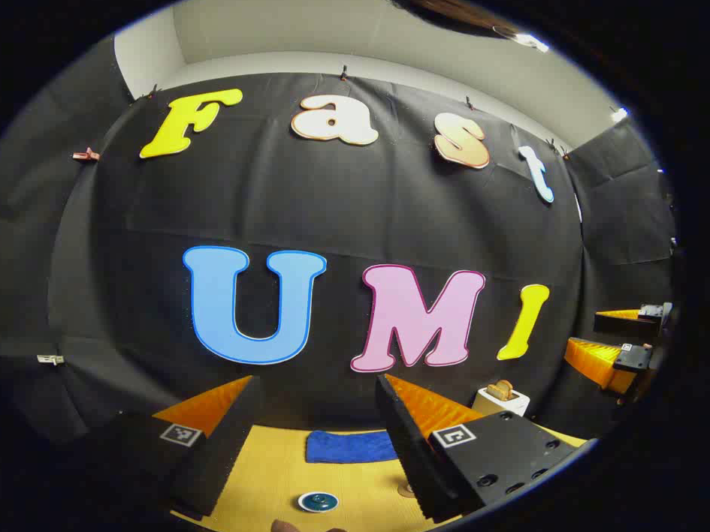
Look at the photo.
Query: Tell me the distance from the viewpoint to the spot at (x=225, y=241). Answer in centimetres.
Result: 47.6
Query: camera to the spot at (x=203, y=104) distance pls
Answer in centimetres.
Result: 48.9
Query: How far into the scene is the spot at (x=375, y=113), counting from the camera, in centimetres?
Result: 59.4
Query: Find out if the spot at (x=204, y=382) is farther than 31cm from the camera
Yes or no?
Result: yes
